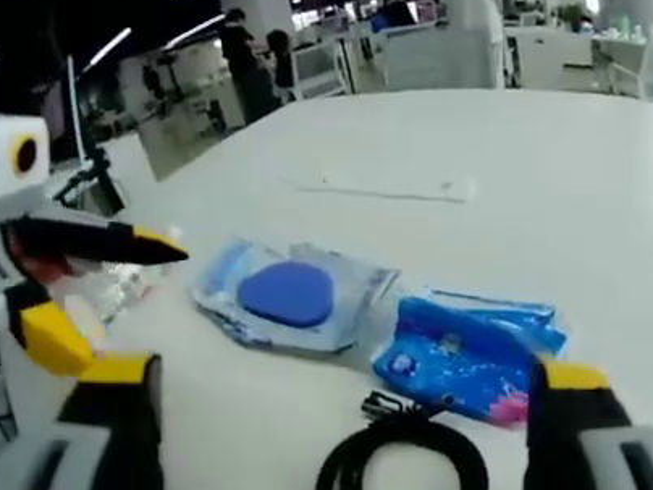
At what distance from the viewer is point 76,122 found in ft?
1.778

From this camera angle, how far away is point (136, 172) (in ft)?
6.236

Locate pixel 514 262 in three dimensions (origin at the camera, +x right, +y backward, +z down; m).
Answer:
(0.188, -0.302, 0.021)

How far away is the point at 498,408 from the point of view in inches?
7.53

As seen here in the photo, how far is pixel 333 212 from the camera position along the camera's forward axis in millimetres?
469

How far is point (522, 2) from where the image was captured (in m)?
3.608

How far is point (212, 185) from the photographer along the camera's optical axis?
2.243ft

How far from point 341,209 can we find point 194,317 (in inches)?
9.58

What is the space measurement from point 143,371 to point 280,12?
622.6 cm

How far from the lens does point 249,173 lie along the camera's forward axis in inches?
26.74

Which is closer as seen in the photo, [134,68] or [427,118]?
[427,118]

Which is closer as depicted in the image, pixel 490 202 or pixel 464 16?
pixel 490 202

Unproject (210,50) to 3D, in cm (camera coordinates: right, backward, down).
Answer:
(-208.1, -499.1, -335.0)

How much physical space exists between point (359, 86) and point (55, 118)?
4018mm

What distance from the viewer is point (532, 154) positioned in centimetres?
45.9

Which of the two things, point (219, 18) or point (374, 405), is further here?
point (219, 18)

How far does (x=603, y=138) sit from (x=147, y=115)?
611.5cm

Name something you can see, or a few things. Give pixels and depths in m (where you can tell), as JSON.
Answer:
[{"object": "person", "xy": [241, 63], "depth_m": 3.320}, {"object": "table", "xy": [648, 241]}, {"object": "bag", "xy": [288, 295], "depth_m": 0.337}, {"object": "packet", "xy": [463, 354], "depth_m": 0.231}]
